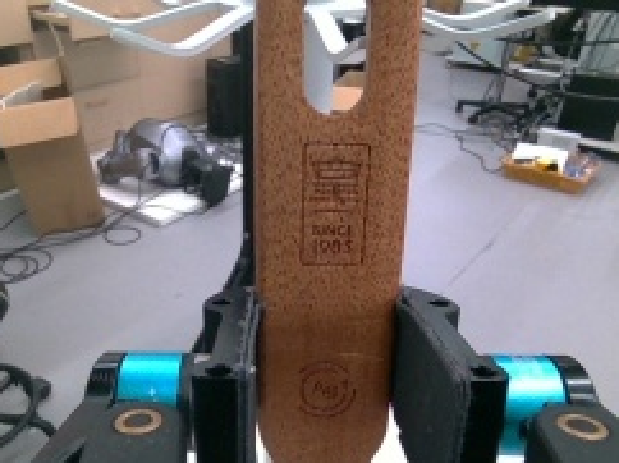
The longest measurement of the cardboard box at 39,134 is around 0.68 m.
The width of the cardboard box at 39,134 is 0.27 m.
